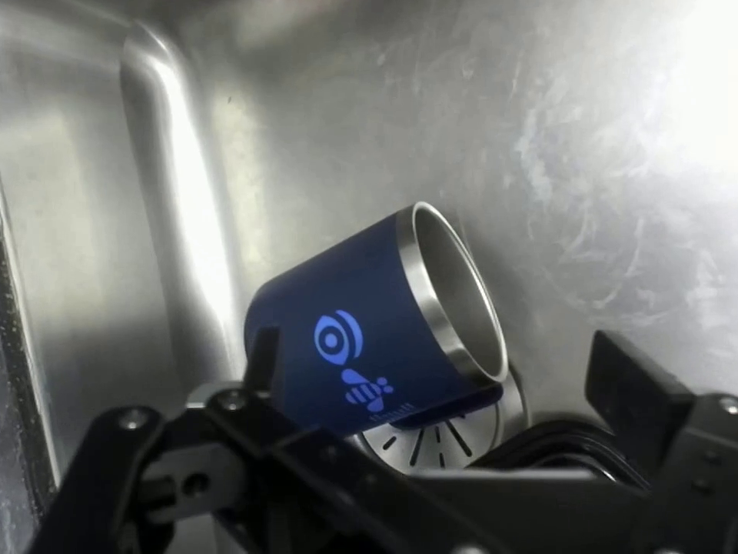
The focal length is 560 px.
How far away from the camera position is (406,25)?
10.77 inches

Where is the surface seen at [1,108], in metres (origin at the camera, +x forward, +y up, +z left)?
(0.270, 0.084, 0.182)

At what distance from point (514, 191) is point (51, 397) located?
0.798ft

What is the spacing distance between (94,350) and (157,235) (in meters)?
0.08

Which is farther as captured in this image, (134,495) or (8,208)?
(8,208)

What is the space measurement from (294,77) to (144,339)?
173 mm

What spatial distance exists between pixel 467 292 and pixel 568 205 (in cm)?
5.9

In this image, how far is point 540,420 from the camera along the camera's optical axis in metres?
0.27

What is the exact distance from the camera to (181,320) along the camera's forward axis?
0.34m

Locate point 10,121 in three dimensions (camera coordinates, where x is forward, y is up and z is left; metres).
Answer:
(0.273, 0.078, 0.180)

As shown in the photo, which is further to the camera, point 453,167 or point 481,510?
point 453,167

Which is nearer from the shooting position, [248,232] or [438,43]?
[438,43]

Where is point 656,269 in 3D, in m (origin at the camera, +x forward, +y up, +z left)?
(0.244, 0.003, -0.120)

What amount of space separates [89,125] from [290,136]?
0.382 feet

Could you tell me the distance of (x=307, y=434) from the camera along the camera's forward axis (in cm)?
9.7

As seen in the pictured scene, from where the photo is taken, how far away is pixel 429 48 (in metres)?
0.27

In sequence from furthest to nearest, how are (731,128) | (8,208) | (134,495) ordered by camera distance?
1. (8,208)
2. (731,128)
3. (134,495)

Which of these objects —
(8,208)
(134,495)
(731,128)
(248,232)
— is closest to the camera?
(134,495)

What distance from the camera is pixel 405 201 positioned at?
11.16 inches

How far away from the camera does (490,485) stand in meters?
0.10

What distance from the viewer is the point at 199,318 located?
336mm

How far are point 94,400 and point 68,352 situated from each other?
0.03m

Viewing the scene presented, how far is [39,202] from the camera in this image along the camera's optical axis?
281mm
